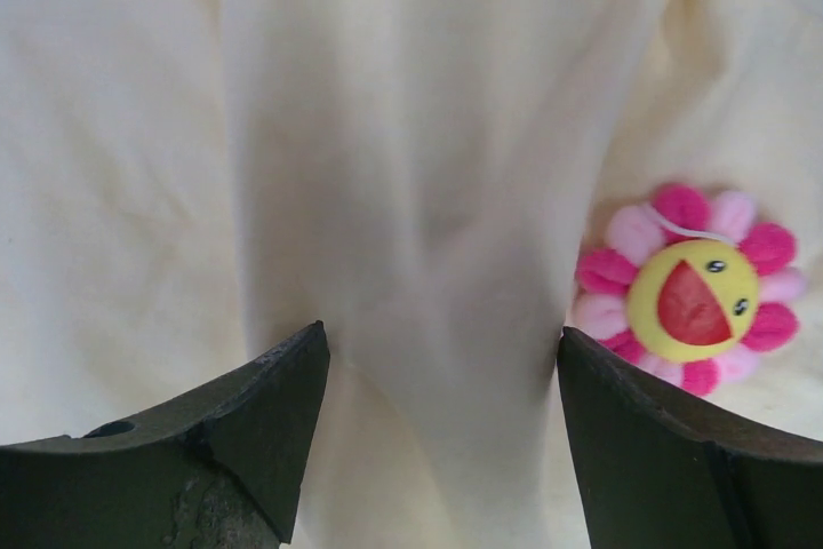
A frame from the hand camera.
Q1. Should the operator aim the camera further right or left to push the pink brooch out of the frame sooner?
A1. left

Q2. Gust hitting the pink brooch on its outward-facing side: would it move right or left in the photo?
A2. left

